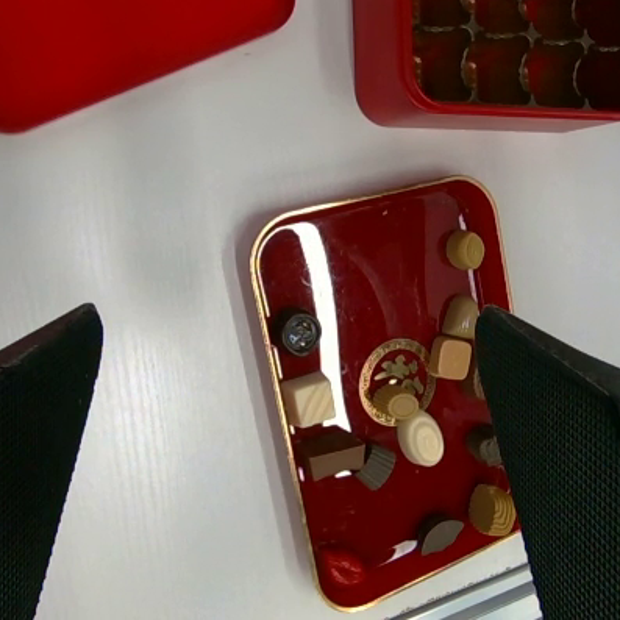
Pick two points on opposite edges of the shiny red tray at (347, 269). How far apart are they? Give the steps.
Physical span ≈ 23.7 cm
Edge pixels: (363, 197), (440, 570)
Span in the image = √((440 - 363)² + (570 - 197)²) = 381 px
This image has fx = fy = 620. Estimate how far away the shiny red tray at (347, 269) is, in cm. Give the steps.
Depth = focal length × physical span / span in the image = 620 × 23.7 / 381 = 38.6 cm
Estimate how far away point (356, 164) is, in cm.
37.3
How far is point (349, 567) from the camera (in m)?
0.363
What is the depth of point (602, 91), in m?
0.386
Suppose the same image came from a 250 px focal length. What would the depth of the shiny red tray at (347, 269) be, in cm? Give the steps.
Depth = focal length × physical span / span in the image = 250 × 23.7 / 381 = 15.6 cm
